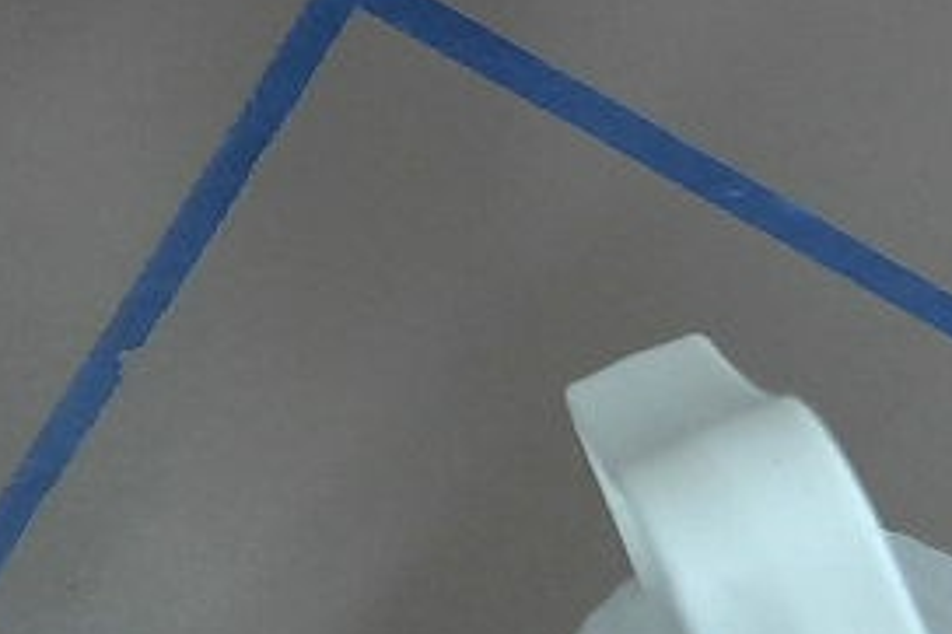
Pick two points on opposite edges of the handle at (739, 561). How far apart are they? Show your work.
Actual size: about 2.2 cm
Opposite edges: (658, 597), (869, 504)
Size in pixels = sqrt((869 - 658)^2 + (597 - 504)^2) = 231 px
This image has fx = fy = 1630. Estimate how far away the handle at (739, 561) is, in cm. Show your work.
Depth = focal length * actual size / size in pixels = 1630 * 2.2 / 231 = 15.5 cm
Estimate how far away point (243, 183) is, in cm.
35.8
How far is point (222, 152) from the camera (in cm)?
35.4
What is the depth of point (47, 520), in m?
0.385
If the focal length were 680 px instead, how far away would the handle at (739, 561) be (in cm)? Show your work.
Depth = focal length * actual size / size in pixels = 680 * 2.2 / 231 = 6.5 cm
